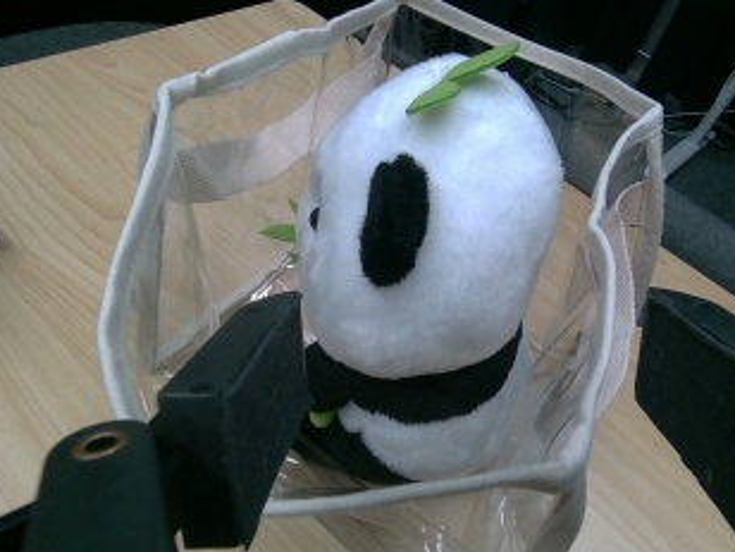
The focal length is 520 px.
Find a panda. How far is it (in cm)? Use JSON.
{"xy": [430, 201], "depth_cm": 16.3}
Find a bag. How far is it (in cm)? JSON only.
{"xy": [244, 113], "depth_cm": 23.1}
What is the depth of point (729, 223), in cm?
164.0
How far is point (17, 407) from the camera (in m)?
0.293
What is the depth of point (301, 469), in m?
0.296
